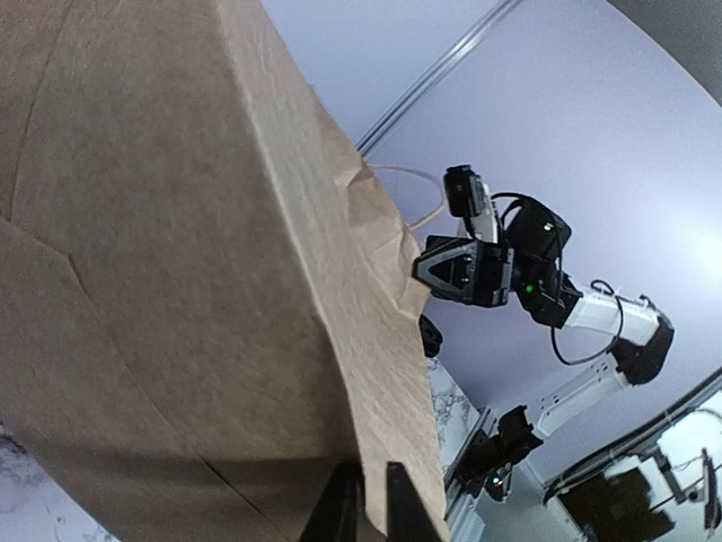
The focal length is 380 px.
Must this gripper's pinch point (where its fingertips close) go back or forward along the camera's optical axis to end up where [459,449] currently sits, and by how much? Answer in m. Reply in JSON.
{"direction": "forward", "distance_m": 0.582}

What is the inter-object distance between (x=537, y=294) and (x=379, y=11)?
1.997 feet

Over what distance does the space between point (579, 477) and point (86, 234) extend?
1030 mm

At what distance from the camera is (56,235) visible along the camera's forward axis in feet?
0.217

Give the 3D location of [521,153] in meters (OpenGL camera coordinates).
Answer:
(0.360, 0.293, -0.811)

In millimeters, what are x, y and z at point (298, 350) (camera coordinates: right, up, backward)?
(-14, -15, -77)

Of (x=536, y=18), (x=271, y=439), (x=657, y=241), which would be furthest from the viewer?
(x=536, y=18)

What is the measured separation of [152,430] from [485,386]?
0.904 metres

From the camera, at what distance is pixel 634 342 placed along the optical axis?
1.602 feet

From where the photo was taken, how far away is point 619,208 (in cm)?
71.0

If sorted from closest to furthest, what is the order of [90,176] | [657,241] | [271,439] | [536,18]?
[90,176]
[271,439]
[657,241]
[536,18]

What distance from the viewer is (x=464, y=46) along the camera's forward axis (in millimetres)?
834

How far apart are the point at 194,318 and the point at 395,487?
0.057 metres

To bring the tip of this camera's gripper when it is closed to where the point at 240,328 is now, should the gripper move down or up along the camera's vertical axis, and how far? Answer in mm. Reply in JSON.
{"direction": "up", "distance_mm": 43}

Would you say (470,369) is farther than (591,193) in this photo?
Yes

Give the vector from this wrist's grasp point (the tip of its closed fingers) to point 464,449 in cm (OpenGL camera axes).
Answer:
(19.0, -28.7, -59.7)

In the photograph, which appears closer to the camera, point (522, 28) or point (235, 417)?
point (235, 417)

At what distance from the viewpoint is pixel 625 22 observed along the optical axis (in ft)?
2.092

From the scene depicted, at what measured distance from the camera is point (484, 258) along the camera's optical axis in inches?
14.82

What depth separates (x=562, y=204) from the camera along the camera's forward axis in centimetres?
77.6

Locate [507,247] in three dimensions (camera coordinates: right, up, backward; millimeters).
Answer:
(143, 31, -374)

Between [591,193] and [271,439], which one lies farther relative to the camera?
[591,193]

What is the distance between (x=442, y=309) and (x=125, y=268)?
0.891 meters

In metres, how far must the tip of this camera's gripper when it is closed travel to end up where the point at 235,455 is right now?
0.036

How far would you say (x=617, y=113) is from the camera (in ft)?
2.254

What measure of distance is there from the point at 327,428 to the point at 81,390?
67 millimetres

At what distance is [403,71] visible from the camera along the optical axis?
0.835 meters
